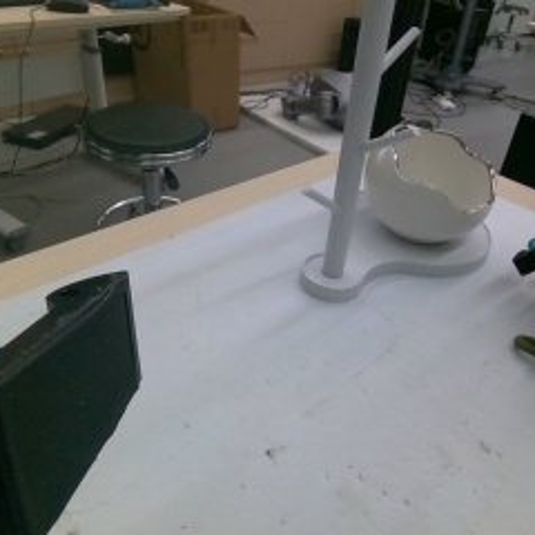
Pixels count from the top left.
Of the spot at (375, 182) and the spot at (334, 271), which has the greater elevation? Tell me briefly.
It's the spot at (375, 182).

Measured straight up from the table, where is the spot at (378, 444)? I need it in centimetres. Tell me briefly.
Its height is 0.0 centimeters.

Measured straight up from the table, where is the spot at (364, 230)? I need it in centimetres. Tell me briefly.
It's 1.8 centimeters up.

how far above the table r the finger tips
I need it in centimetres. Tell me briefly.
The drop is 20.5 centimeters.

